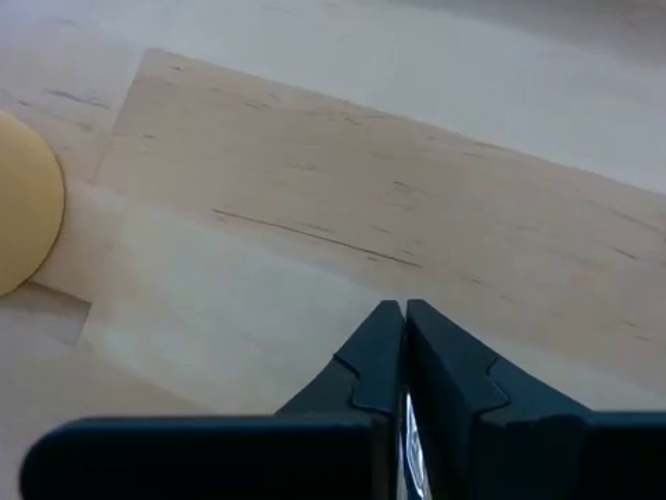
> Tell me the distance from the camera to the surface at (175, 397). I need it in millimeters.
100
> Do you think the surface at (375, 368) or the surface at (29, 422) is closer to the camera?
surface at (375, 368)
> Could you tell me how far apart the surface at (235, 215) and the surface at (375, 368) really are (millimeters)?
52
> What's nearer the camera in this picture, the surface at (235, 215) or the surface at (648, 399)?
surface at (648, 399)
